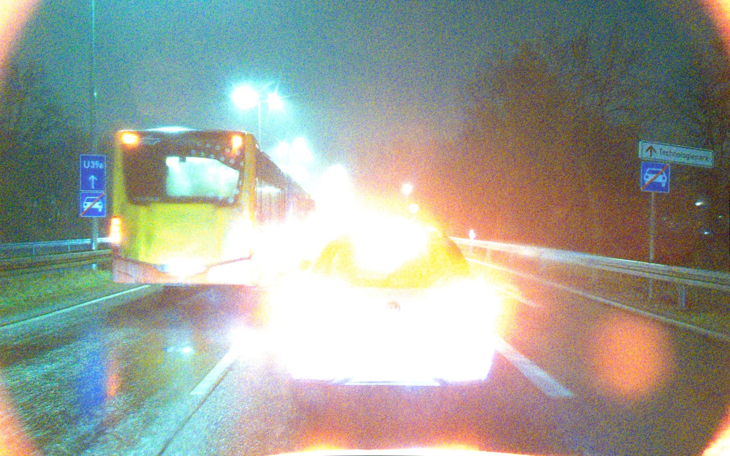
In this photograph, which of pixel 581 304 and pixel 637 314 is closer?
pixel 637 314

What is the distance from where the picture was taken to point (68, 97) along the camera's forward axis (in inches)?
602

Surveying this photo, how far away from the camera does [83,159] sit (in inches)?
618

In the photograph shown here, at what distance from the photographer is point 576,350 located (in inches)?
302

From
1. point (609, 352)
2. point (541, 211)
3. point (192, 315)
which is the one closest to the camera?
point (609, 352)

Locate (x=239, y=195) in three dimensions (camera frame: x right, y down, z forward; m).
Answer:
(-2.30, -0.47, 10.76)

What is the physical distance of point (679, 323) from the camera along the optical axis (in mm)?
9946

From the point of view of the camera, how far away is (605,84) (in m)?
24.5

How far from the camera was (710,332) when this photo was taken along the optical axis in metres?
9.02

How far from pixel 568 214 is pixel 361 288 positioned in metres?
24.1

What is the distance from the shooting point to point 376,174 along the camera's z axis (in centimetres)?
480

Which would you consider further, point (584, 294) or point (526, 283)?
point (526, 283)

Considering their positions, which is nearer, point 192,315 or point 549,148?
point 192,315

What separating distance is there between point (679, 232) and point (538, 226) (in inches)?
686

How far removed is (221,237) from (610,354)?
6532mm

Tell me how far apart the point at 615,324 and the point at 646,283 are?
497 centimetres

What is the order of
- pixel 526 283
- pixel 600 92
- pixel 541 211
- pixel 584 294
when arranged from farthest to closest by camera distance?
pixel 541 211 → pixel 600 92 → pixel 526 283 → pixel 584 294

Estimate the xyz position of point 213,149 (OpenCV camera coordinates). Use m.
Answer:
(-2.75, -1.26, 10.76)

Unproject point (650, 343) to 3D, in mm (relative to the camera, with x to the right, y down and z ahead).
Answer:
(3693, 1504, 8108)

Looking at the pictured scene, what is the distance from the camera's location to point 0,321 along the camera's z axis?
9.23 meters

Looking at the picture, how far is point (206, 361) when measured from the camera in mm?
10591

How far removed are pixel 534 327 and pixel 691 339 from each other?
2128 mm

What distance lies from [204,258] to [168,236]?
28.2 inches
